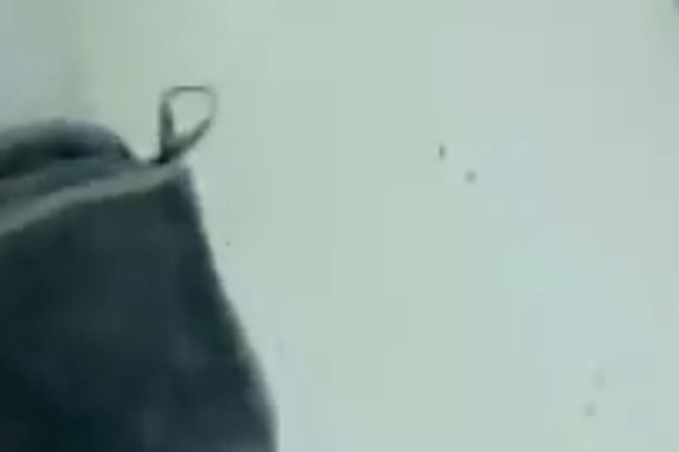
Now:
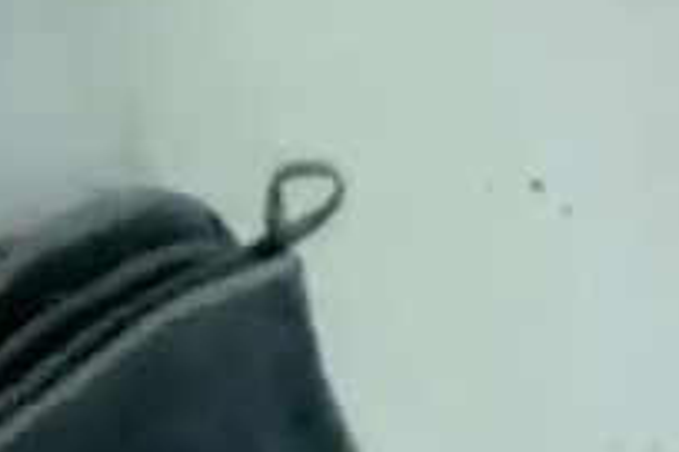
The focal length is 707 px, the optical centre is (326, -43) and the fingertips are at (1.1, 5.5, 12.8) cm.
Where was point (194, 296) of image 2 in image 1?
[93, 186]
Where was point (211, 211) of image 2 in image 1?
[119, 138]
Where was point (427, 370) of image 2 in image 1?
[343, 306]
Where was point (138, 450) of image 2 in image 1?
[49, 316]
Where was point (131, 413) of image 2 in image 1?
[40, 279]
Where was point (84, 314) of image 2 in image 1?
out of view
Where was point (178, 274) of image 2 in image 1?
[82, 175]
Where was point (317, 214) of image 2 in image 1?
[200, 127]
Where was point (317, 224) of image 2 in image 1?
[201, 135]
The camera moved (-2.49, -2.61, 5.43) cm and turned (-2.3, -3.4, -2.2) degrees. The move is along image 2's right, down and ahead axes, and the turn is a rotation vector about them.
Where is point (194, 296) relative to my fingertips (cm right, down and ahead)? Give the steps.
In image 1: (93, 186)
Lens distortion: too large to triangulate
Depth ≈ 22.0 cm
Right of the camera ≈ -4.5 cm
Down from the camera ≈ 11.7 cm
From the fingertips = (right, down, depth) - fingertips = (-4.5, 11.7, 22.0) - (1.1, 5.5, 12.8) = (-5.6, 6.2, 9.2) cm
Would closing now pinch that exact spot? no
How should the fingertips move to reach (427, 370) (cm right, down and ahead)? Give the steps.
In image 1: (343, 306)
Lens distortion: too large to triangulate
Depth ≈ 30.5 cm
Right of the camera ≈ 5.0 cm
Down from the camera ≈ 20.5 cm
From the fingertips = (right, down, depth) - fingertips = (5.0, 20.5, 30.5) - (1.1, 5.5, 12.8) = (3.9, 15.0, 17.7) cm
Would closing now pinch that exact spot? no
